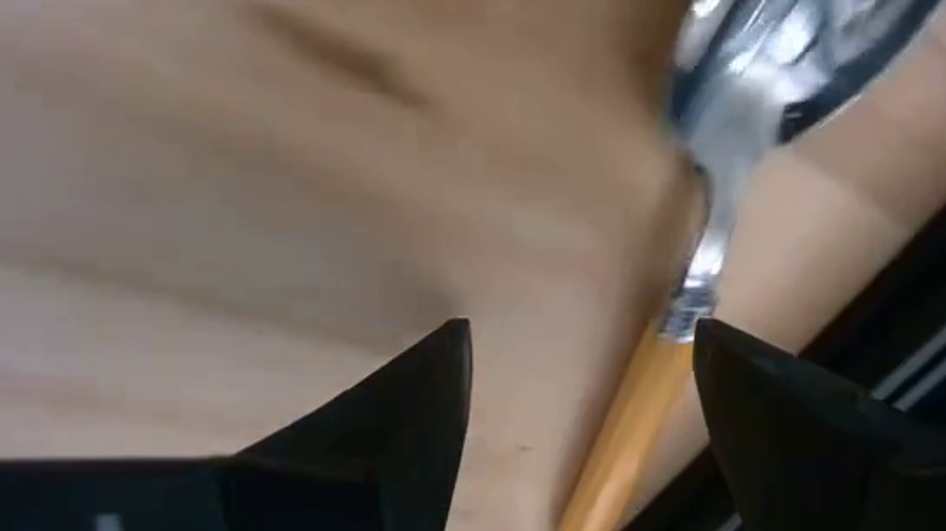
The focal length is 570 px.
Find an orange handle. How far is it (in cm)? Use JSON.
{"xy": [658, 368], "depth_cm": 14.9}
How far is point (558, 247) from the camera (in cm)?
12.3
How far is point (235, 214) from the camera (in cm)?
9.8
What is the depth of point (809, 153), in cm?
12.7
